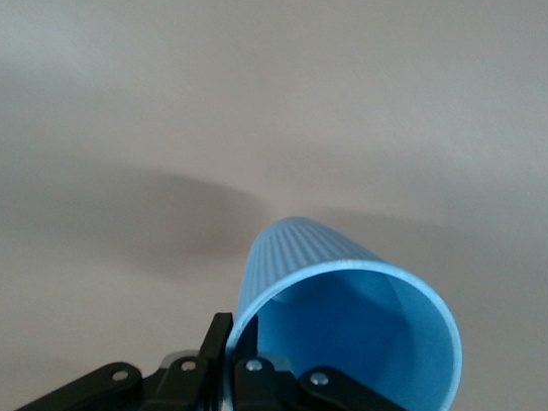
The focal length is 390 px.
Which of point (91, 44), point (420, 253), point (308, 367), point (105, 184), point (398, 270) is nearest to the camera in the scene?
point (398, 270)

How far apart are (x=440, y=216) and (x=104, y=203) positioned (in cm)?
25.9

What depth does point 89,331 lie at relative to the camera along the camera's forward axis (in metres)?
0.310

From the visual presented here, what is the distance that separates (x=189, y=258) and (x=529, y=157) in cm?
27.4

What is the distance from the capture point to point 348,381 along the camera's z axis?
11.1 centimetres

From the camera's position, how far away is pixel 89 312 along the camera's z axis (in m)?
0.306

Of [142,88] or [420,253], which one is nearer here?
[142,88]

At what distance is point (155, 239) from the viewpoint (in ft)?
0.974

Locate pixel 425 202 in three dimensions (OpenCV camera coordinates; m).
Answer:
(0.118, -0.002, 0.309)

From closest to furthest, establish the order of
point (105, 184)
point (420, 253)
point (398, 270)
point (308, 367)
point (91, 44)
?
point (398, 270) < point (308, 367) < point (91, 44) < point (105, 184) < point (420, 253)

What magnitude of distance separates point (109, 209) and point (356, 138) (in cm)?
19.2

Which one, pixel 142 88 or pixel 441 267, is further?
pixel 441 267

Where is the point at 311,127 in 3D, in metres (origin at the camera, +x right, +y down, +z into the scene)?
(0.027, -0.057, 0.287)

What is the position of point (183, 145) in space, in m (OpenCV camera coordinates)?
(-0.066, -0.043, 0.282)

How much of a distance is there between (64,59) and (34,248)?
14.2 cm

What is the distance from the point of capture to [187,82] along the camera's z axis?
0.890 feet

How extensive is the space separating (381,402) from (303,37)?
0.238 metres

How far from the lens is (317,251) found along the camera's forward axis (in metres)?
0.154

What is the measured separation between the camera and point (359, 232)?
0.310 m

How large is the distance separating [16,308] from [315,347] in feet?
0.799

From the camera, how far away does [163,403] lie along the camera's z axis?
0.092 m

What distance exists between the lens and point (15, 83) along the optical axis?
26.1 cm

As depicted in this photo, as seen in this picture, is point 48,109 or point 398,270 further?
point 48,109
